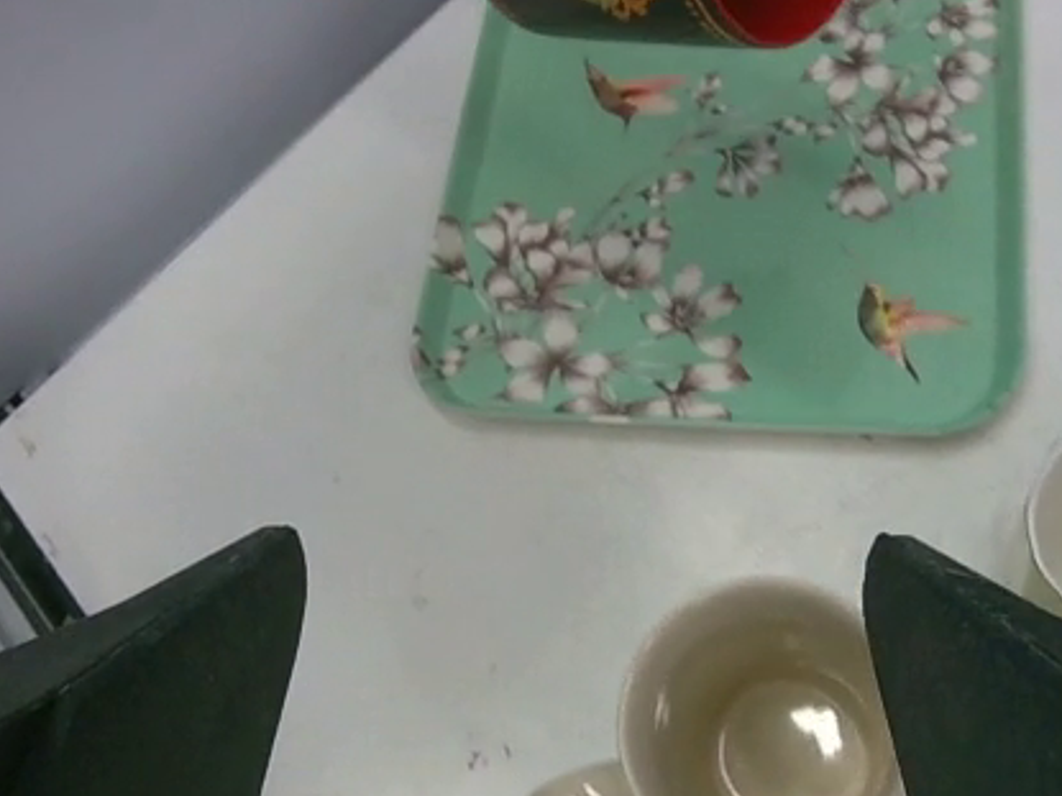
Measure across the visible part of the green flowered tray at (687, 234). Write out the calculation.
Actual span ~ 30.8 cm
Edges: (461, 126), (1022, 126)
Span in the image = 1022 - 461 = 561 px
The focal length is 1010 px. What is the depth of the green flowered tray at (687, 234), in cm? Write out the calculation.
Distance = focal length * actual span / span in the image = 1010 * 30.8 / 561 = 55.5 cm
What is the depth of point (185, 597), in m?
0.111
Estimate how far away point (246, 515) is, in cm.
54.3
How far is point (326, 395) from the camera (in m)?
0.560
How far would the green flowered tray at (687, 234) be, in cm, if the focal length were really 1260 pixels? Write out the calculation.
Distance = focal length * actual span / span in the image = 1260 * 30.8 / 561 = 69.2 cm
